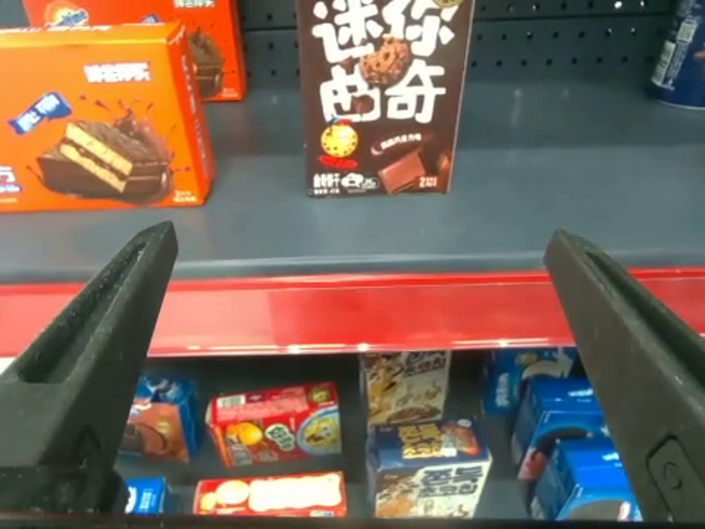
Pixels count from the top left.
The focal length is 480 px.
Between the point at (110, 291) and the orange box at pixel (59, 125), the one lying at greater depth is the orange box at pixel (59, 125).
